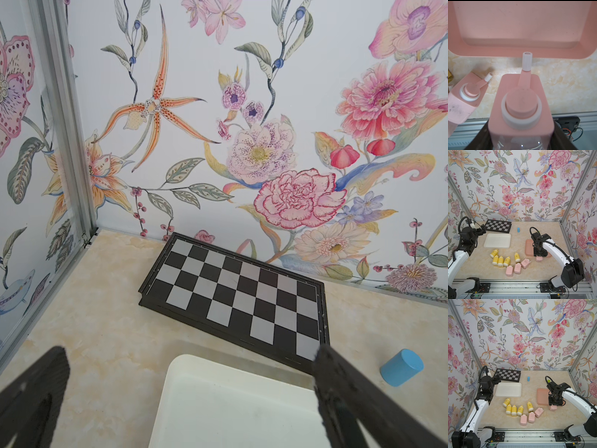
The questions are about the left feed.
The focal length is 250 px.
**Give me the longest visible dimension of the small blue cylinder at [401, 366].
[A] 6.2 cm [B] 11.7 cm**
[A]

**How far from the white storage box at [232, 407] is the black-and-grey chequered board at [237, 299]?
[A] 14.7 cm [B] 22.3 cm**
[A]

